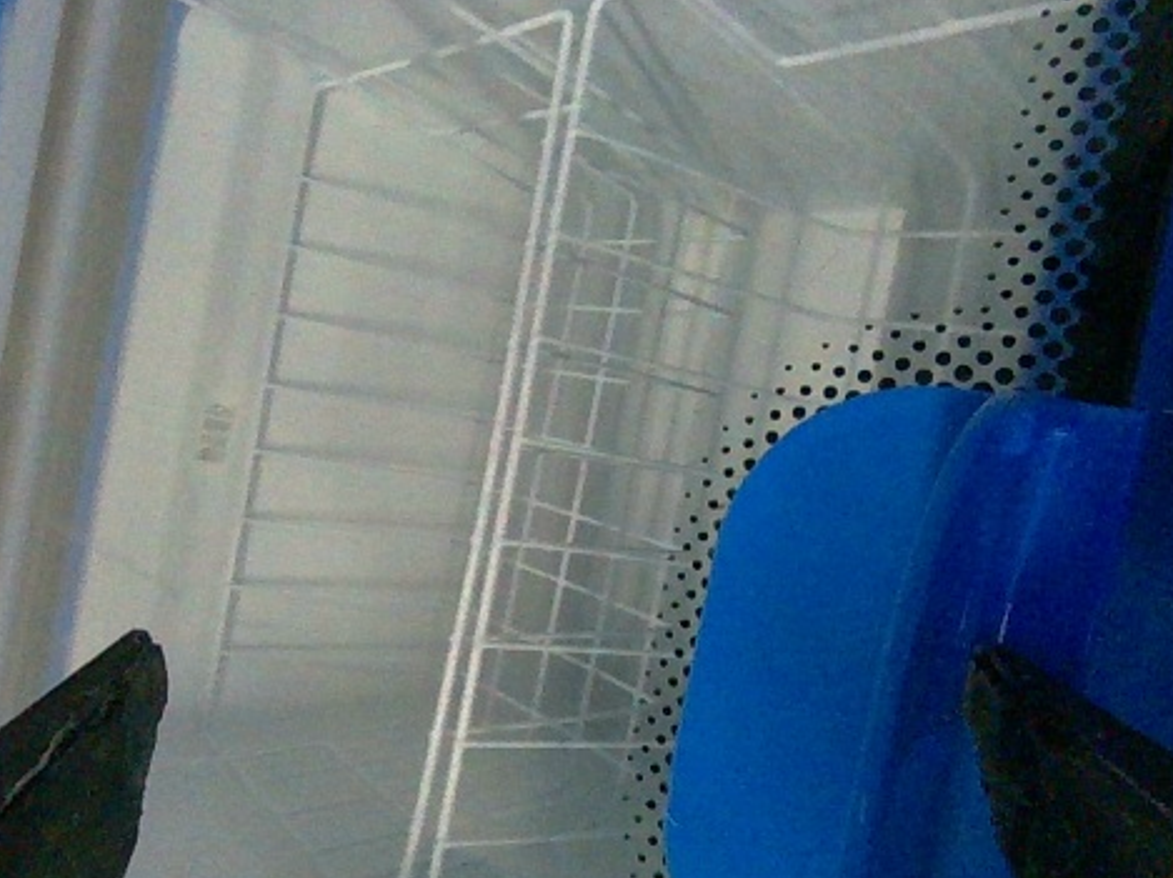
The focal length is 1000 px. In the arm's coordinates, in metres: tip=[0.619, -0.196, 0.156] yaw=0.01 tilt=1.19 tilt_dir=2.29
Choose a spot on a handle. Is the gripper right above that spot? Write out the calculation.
Handle: pixel (844, 699)
Where the gripper would land: (769, 685)
Offset right in the picture ≈ 0.010 m
Offset up in the picture ≈ -0.001 m
Picture right, in the arm's axes = (cos(yaw), sin(yaw)) = (cos(0.01), sin(0.01)) = (1.000, 0.010)
Picture up, in the arm's axes = (-sin(yaw), cos(yaw)) = (-0.010, 1.000)
Move = offset right · picture right + offset up · picture up = 0.010 · (1.000, 0.010) + (-0.001) · (-0.010, 1.000) = (0.010, -0.001) m
Target = tip + move = (0.619, -0.196) + (0.010, -0.001) = (0.629, -0.197) m
Distance to move = √(0.010² + (-0.001)²) = 0.010 m
Lined up (within 0.02 m)? 0.010 < 0.02, so yes
